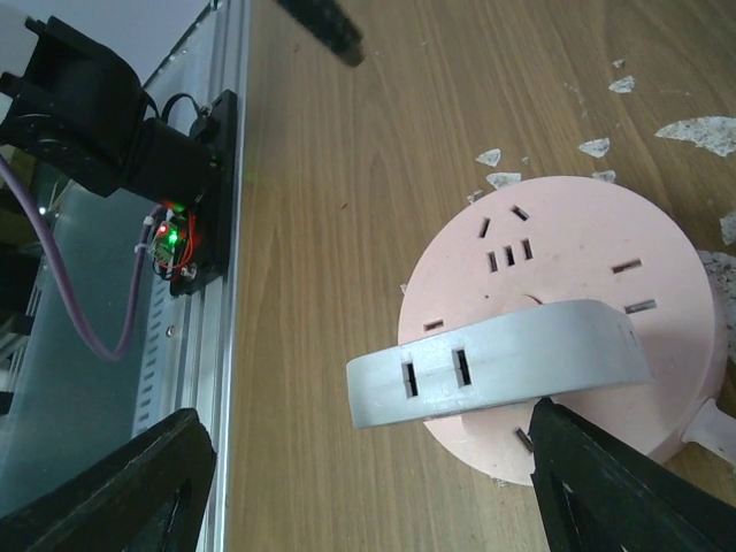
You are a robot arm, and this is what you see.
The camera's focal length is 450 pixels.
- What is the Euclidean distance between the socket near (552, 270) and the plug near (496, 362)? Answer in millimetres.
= 68
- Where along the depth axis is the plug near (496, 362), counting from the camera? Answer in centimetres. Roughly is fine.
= 9
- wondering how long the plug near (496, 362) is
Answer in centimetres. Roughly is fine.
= 6
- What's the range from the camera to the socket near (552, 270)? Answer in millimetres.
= 142
